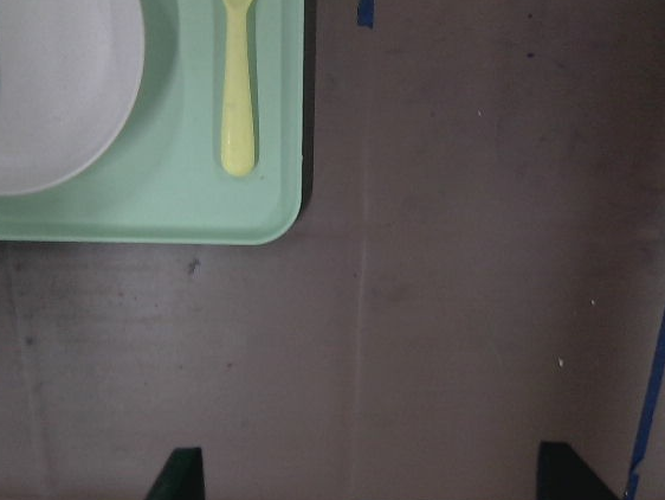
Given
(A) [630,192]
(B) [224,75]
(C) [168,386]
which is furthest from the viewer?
(C) [168,386]

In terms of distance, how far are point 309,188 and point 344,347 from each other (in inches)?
4.82

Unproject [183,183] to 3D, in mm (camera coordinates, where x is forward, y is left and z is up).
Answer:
(374, 101, 46)

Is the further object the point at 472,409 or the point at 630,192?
the point at 472,409

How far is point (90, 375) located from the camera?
1.353ft

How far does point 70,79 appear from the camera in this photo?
1.157ft

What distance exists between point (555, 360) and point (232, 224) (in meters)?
0.26

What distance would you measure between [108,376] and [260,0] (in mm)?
289

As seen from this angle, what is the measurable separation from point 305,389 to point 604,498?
32.0 cm

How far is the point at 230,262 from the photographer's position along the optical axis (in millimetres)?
391

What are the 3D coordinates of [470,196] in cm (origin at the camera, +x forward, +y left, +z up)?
(38.2, -9.5, 3.7)

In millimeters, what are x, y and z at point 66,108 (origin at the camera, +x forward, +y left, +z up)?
(357, 173, 92)

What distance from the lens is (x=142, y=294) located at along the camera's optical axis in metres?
0.40

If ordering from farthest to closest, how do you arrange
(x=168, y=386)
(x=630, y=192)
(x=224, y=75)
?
1. (x=168, y=386)
2. (x=630, y=192)
3. (x=224, y=75)

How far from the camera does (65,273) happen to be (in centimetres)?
39.0

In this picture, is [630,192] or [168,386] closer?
[630,192]

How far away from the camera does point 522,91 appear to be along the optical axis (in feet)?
1.19

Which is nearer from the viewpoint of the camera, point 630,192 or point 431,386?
point 630,192

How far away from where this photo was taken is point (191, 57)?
354 mm

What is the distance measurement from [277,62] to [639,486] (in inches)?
17.33

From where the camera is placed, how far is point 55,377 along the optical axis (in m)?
0.41

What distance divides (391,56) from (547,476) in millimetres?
283

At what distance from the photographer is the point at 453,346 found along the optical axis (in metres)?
0.41
